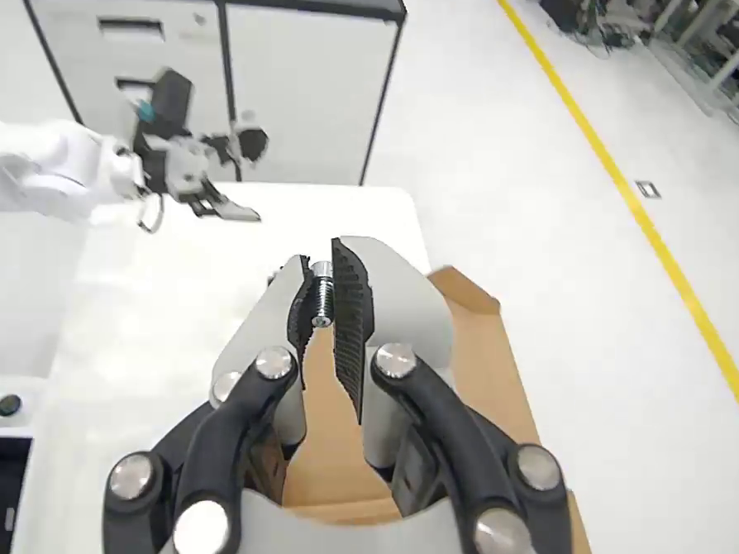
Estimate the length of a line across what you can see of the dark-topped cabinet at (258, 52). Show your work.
True size ~ 73.1 cm
Endpoints: (29, 18), (390, 72)
Size in pixels = sqrt((390 - 29)**2 + (72 - 18)**2) = 365 px
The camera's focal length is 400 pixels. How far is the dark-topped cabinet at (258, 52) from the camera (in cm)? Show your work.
Depth = focal length * true size / size in pixels = 400 * 73.1 / 365 = 80.1 cm
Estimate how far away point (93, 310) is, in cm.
58.7
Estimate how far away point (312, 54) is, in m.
0.861
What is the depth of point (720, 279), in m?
1.803
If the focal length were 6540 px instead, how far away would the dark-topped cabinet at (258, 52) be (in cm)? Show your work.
Depth = focal length * true size / size in pixels = 6540 * 73.1 / 365 = 1309.8 cm
